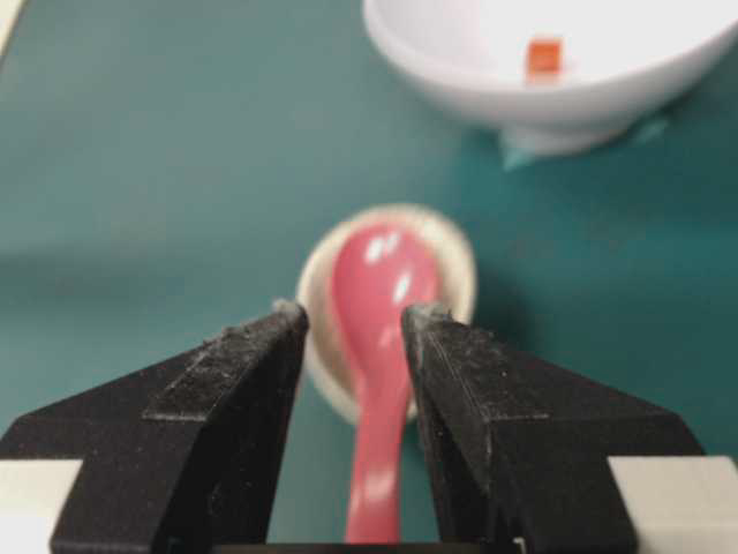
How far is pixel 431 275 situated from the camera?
0.823ft

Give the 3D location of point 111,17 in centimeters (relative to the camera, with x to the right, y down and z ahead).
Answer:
(-17.4, -18.5, 51.5)

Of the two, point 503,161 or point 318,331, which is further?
point 503,161

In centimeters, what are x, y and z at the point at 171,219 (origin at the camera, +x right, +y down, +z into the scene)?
(-9.4, -3.3, 36.3)

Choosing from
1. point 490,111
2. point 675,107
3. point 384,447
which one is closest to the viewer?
point 384,447

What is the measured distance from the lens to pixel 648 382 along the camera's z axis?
247mm

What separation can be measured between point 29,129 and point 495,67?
280 mm

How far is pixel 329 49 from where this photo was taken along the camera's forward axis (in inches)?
16.76

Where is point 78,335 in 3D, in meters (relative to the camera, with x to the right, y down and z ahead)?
(-0.125, 0.021, 0.328)

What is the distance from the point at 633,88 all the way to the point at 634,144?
0.07 metres

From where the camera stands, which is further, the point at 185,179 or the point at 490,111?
the point at 185,179

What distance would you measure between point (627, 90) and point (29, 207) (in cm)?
30.7

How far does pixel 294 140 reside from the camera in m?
0.38

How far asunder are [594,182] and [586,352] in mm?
85

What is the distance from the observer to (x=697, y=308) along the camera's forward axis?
10.26 inches

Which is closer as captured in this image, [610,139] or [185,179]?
[610,139]

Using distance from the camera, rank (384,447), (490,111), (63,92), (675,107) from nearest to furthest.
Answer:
(384,447) → (490,111) → (675,107) → (63,92)

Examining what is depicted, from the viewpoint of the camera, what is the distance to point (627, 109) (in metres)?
0.26

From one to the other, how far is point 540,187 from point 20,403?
23.5 centimetres

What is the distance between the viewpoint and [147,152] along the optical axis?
0.41 m

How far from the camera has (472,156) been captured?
0.34 m

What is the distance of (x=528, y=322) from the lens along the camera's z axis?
0.899ft

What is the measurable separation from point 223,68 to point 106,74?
3.29 inches
